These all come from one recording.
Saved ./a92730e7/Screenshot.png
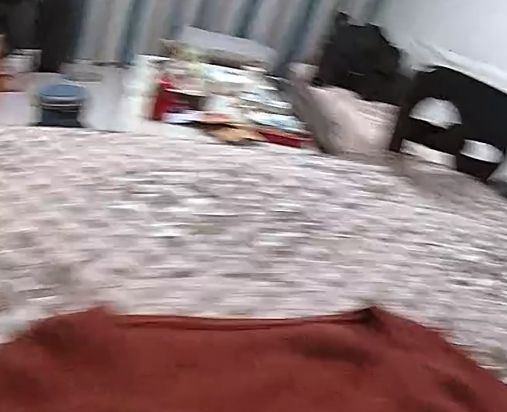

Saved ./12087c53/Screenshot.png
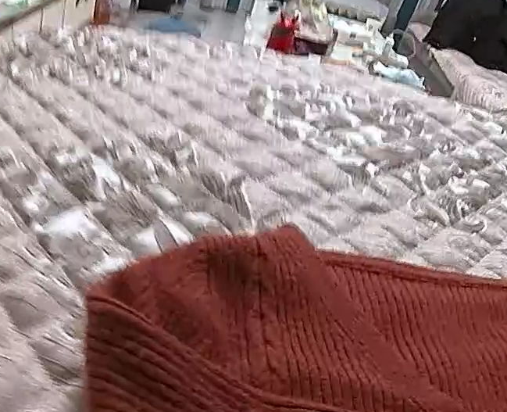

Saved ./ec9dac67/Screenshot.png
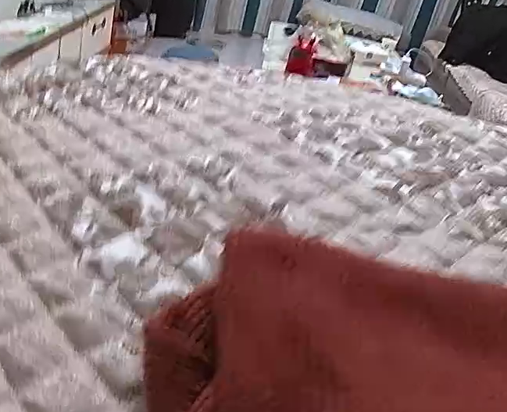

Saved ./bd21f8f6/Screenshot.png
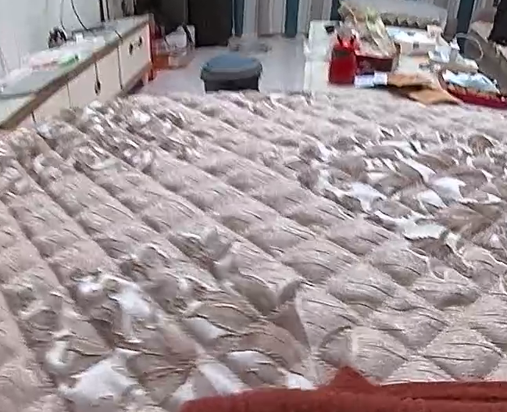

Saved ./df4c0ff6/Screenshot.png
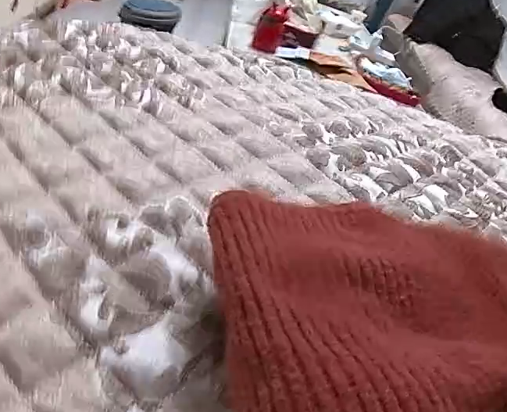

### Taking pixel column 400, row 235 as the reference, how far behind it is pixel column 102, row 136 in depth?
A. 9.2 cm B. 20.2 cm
A

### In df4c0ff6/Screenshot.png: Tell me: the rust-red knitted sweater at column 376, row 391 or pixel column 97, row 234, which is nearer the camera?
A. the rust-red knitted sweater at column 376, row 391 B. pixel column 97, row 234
A

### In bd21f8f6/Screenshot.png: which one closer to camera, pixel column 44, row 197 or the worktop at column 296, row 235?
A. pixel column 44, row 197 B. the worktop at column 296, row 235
B

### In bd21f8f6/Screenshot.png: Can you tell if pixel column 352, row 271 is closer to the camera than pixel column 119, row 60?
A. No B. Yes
B

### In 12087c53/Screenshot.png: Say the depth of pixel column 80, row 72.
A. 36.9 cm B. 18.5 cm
A

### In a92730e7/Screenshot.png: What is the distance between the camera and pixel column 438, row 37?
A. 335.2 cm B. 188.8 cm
A

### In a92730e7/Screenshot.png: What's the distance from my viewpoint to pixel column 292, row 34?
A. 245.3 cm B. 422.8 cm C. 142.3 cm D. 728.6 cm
B

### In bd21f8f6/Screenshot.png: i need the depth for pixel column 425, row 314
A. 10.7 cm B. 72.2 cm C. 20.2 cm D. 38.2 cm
C

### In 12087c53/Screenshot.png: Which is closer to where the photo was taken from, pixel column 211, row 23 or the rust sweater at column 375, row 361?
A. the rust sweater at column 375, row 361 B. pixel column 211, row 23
A

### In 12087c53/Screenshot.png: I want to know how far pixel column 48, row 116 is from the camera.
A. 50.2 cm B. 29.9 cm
B

